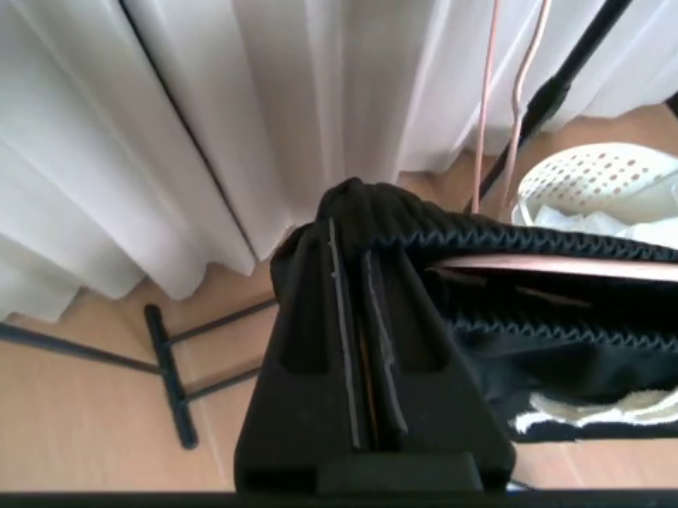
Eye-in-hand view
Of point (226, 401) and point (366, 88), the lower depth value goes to point (366, 88).
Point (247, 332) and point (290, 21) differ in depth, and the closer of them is point (290, 21).
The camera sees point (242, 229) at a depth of 1089 millimeters.
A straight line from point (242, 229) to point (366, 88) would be 458 millimeters long.
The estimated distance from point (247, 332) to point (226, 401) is 186 millimeters.
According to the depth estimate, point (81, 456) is 1079 millimeters from the camera.
